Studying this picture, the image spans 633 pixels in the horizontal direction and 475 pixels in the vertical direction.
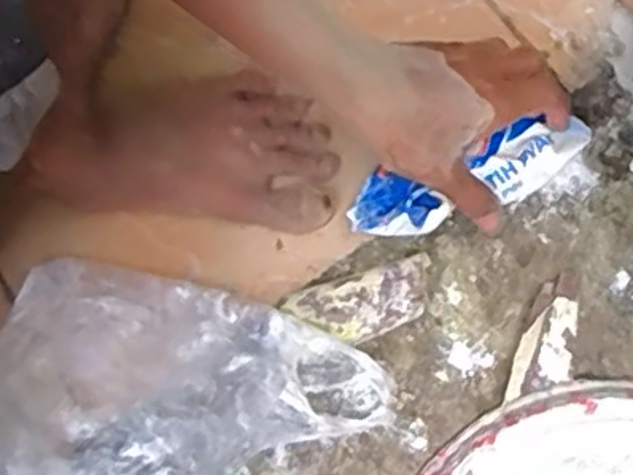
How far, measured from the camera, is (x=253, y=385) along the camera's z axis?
0.561 metres

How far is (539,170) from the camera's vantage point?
1.920ft

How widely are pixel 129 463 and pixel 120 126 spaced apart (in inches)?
8.69

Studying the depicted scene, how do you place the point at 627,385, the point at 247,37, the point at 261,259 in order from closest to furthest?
1. the point at 247,37
2. the point at 627,385
3. the point at 261,259

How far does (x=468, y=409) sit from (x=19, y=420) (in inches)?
11.54

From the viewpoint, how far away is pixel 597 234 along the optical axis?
0.593 m

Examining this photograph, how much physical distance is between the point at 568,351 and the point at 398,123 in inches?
7.80

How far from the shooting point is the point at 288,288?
62.5 centimetres

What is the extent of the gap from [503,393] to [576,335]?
6.2 centimetres

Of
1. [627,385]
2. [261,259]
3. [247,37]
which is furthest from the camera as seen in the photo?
[261,259]

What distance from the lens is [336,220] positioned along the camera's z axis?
62.8 centimetres

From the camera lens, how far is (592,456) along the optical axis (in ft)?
1.799

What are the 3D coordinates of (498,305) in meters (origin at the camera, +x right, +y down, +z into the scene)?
(0.124, 0.047, 0.596)

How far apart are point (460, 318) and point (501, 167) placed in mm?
106

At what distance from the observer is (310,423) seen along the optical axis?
565 mm

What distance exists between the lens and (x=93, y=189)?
2.059 ft

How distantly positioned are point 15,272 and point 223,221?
15.0 centimetres

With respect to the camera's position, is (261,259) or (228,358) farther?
(261,259)

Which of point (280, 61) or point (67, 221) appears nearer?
point (280, 61)

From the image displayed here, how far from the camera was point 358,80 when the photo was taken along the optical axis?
0.492 meters

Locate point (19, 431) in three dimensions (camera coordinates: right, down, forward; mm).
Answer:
(-189, 125, 611)

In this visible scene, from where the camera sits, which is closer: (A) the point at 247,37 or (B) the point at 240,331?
(A) the point at 247,37

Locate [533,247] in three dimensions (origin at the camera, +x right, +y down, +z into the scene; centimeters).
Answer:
(15.0, 0.7, 60.0)
